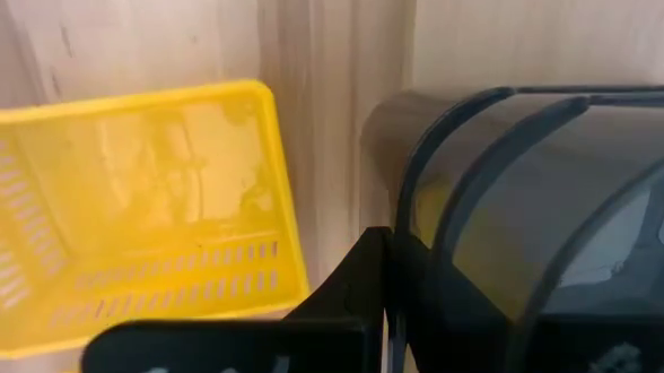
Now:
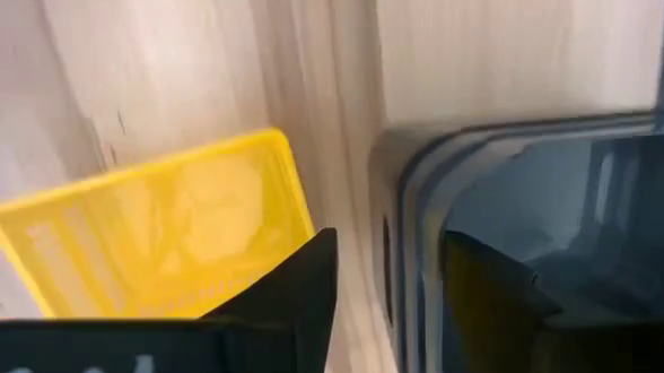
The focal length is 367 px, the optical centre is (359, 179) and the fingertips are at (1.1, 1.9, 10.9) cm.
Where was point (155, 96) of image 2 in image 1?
[113, 17]
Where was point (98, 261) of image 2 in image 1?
[35, 213]
